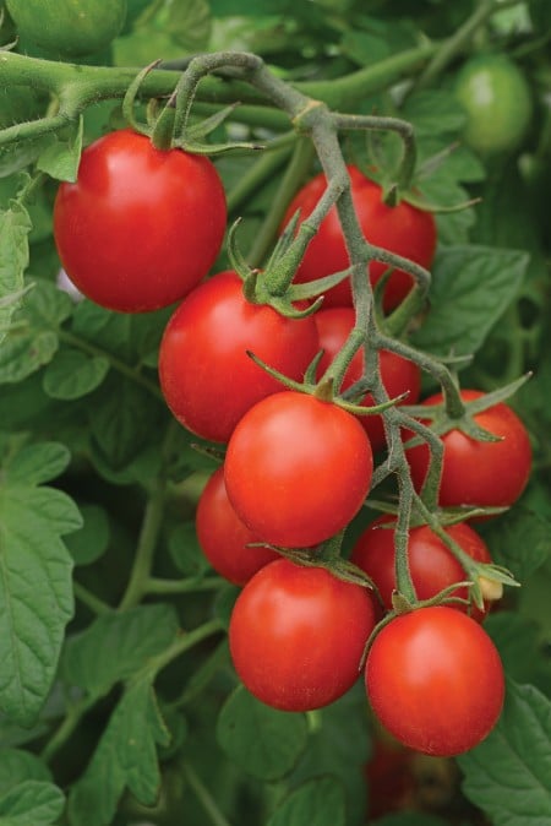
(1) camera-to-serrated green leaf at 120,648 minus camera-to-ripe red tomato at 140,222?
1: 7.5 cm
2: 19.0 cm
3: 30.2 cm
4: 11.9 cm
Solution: 1
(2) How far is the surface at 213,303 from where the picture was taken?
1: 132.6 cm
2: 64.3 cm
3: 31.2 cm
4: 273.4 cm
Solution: 3
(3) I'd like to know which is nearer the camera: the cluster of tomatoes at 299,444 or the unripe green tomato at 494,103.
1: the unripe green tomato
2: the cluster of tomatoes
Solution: 2
